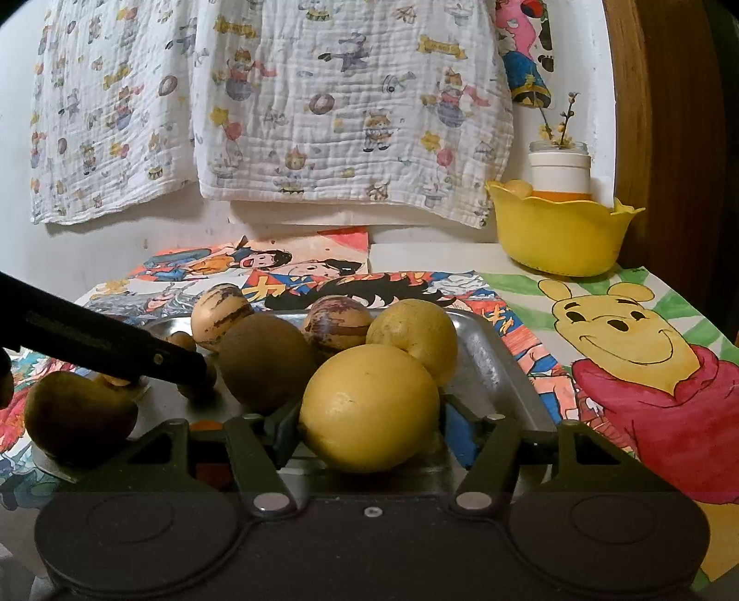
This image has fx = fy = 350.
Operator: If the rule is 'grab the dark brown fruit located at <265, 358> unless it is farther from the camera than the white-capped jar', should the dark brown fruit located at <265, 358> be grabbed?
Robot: yes
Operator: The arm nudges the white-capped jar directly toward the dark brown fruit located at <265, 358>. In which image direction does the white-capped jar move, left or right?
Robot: left
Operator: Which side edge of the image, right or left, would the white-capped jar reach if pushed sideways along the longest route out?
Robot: left
